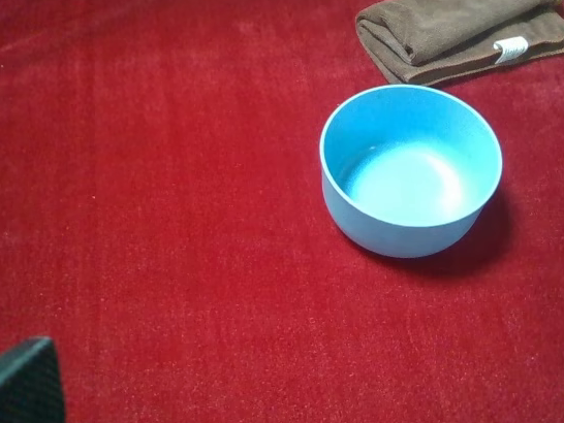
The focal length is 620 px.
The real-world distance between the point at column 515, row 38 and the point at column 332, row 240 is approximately 24.1 centimeters.
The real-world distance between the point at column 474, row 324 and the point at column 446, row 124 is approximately 13.7 centimeters.
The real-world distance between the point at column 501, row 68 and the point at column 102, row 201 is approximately 32.6 centimeters.
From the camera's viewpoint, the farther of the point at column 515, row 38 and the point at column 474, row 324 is the point at column 515, row 38.
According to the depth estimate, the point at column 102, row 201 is 43.1 centimeters from the camera.
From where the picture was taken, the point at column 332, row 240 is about 40.6 centimeters away.
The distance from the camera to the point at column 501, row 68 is 50.5 centimeters.
